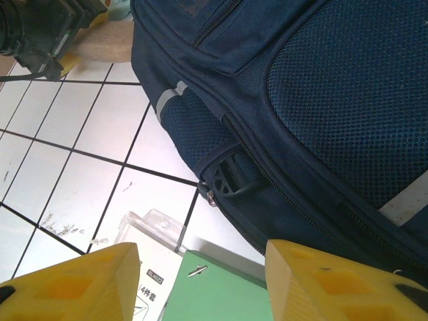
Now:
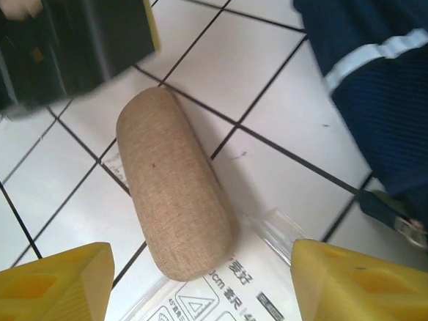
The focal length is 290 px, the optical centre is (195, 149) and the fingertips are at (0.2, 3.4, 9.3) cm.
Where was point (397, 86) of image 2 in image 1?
[185, 112]
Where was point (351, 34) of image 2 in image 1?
[157, 84]
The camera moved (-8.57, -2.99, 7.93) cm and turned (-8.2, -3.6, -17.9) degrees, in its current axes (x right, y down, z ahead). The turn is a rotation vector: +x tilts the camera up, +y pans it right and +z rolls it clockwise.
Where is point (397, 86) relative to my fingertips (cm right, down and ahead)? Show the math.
In image 1: (185, 112)
Lens distortion: small
Corrected for the turn = (185, 112) rotated by (8.2, 3.6, 17.9) degrees = (222, 71)
Disparity in x = 222 - 397 = -175 px
Pixels from centre = 222 - 195 = 27 px
Depth = (focal length * move right - pixels from centre * move ahead) / disparity = (290 * (-8.57) - 27 * 7.93) / (-175) = (-2485.3 - 214.11) / (-175) = -2699.41 / (-175) = 15.4 cm
Right of the camera ≈ 10.9 cm
Down from the camera ≈ -3.4 cm
From the fingertips = (right, down, depth) - fingertips = (10.9, -3.4, 15.4) - (0.2, 3.4, 9.3) = (10.7, -6.8, 6.1) cm
If I closed now, would that point be between the fingertips? no
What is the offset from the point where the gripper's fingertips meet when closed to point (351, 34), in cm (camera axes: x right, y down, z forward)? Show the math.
In image 1: (157, 84)
Lens distortion: small
Corrected for the turn = (157, 84) rotated by (8.2, 3.6, 17.9) degrees = (203, 33)
Disparity in x = 203 - 351 = -148 px
Pixels from centre = 203 - 195 = 8 px
Depth = (focal length * move right - pixels from centre * move ahead) / disparity = (290 * (-8.57) - 8 * 7.93) / (-148) = (-2485.3 - 63.44) / (-148) = -2548.74 / (-148) = 17.2 cm
Right of the camera ≈ 9.4 cm
Down from the camera ≈ -6.9 cm
From the fingertips = (right, down, depth) - fingertips = (9.4, -6.9, 17.2) - (0.2, 3.4, 9.3) = (9.2, -10.3, 7.9) cm
If I closed now, would that point be between the fingertips? no
